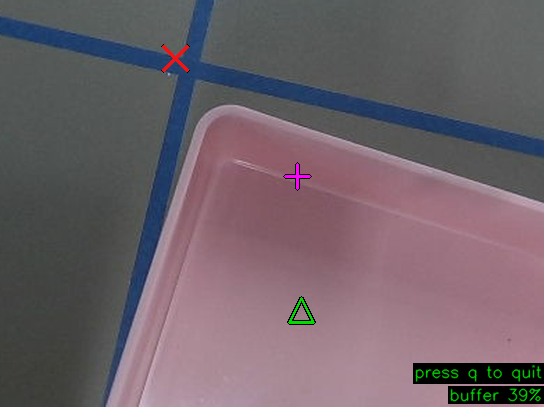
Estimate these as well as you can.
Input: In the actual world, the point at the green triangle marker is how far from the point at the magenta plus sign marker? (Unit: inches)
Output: 3.0 inches
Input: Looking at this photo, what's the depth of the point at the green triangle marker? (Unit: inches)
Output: 14.3 inches
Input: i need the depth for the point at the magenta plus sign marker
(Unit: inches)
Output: 14.0 inches
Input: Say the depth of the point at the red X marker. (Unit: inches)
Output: 14.2 inches
